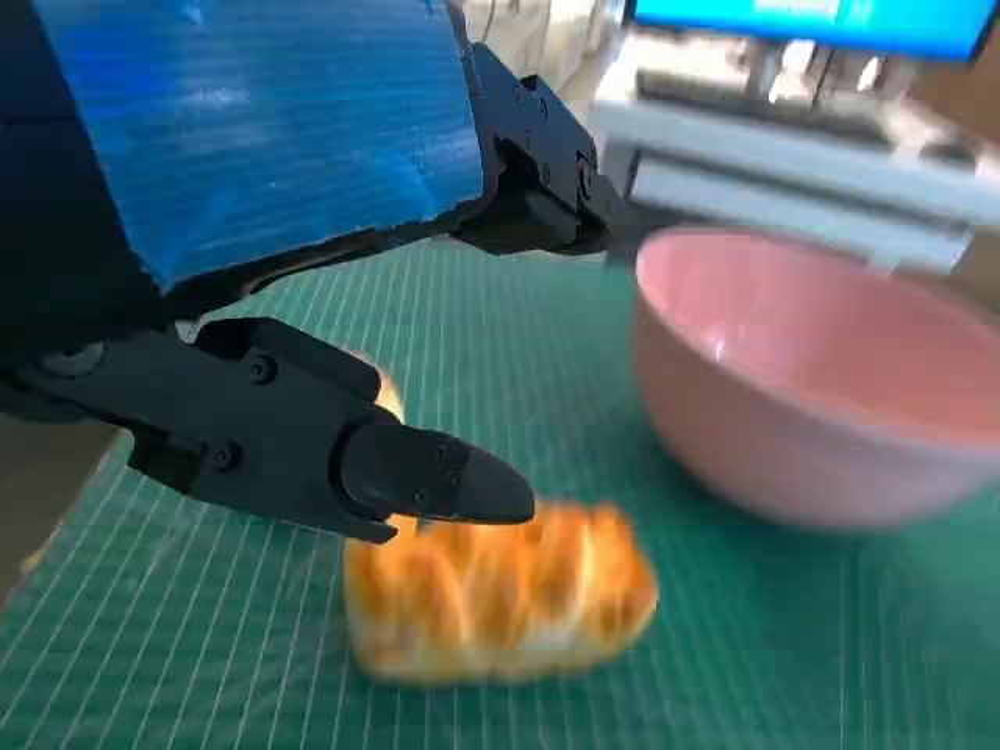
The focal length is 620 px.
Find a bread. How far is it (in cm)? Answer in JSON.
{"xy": [453, 602], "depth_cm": 18.2}
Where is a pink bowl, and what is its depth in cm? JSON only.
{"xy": [778, 410], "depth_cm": 23.7}
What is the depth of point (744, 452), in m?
0.259
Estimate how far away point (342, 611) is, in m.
0.223
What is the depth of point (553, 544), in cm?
19.8
